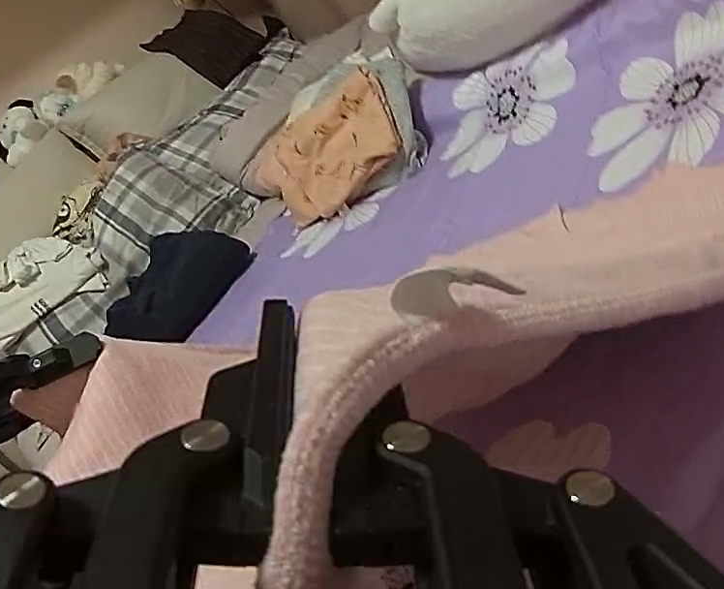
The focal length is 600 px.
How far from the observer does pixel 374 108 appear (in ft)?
2.98

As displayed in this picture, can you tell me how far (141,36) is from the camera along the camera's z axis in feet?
5.90

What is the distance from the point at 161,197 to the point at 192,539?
51.81 inches

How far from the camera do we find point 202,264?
40.89 inches

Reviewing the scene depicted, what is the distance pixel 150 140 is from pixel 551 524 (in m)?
1.60

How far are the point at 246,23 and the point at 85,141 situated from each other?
70.9 cm

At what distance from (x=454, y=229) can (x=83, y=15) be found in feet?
5.55

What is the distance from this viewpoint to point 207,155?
4.678 ft

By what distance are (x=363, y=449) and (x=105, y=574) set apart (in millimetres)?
43

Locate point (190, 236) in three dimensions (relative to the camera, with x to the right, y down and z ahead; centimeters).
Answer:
(-32.4, -10.4, 109.1)

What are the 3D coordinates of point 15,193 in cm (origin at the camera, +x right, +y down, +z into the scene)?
(-92.4, -23.7, 138.4)

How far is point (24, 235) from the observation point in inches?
52.04

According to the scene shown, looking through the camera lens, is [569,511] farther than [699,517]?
No

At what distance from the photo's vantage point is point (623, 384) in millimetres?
351

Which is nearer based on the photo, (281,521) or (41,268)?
(281,521)

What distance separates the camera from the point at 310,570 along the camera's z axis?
0.257 ft

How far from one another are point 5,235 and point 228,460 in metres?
1.50

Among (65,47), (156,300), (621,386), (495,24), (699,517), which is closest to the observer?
(699,517)

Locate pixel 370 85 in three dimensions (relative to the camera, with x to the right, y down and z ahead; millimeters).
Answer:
(16, -332, 911)

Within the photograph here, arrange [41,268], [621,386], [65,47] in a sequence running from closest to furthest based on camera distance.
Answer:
[621,386] → [41,268] → [65,47]

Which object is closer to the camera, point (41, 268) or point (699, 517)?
point (699, 517)

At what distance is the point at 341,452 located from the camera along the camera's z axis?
87mm

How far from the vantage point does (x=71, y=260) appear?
1165 mm
